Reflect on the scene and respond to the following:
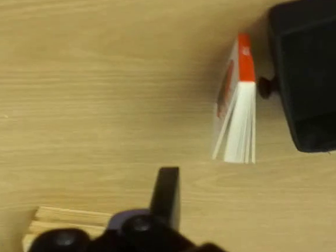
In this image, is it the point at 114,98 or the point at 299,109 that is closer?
the point at 299,109

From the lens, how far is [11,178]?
58.1cm

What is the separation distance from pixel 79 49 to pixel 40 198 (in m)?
0.232

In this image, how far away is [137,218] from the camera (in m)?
0.117

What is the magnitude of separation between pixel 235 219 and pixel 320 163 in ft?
0.466

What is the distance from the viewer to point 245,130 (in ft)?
1.260

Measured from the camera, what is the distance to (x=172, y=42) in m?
0.446

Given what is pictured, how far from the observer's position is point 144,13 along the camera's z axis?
0.433 metres

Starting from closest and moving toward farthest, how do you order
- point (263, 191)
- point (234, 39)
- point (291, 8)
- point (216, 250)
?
point (216, 250), point (291, 8), point (234, 39), point (263, 191)

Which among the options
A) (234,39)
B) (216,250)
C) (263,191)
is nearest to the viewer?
(216,250)

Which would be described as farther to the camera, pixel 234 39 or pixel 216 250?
pixel 234 39

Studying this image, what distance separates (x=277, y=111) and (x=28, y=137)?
0.297m

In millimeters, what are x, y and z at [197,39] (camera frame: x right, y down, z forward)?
(31, -89, 441)

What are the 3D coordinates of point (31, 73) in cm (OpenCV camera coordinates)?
(-14.6, -5.7, 48.8)

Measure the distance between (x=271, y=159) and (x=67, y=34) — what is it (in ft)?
0.885

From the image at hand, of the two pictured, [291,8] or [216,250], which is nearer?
[216,250]

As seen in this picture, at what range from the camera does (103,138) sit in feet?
1.728

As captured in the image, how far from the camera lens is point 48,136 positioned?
53.4 cm

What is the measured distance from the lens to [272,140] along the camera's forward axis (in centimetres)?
49.7

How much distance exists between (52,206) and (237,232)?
0.832ft

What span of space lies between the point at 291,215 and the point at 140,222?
0.488 m

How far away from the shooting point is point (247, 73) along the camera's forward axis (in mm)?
361

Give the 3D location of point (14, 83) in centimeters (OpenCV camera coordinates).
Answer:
(-16.7, -4.7, 49.9)
